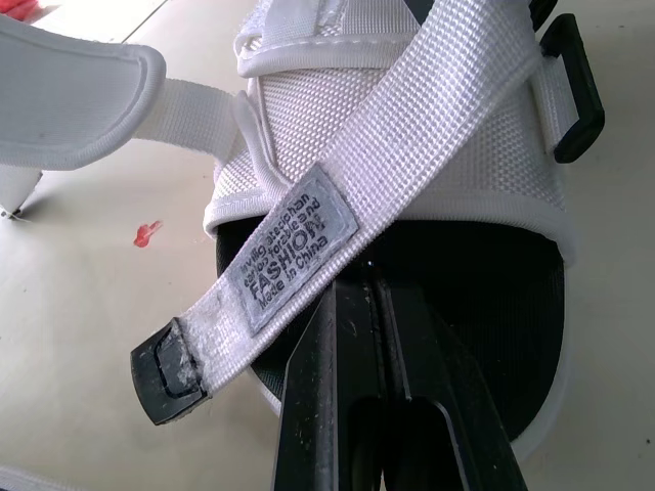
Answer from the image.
If x-coordinates increased from the right edge toward the left edge, would the white webbing have a lower x-coordinate than the black buckle?
A: no B: yes
-> B
Once the image is turned upside down by a half-turn rotation, is the black buckle on the left or right of the white webbing?
A: right B: left
-> A
Sorting by position in the frame with the highest in the image listed first, which of the white webbing or the black buckle comes first?
A: the white webbing B: the black buckle
-> A
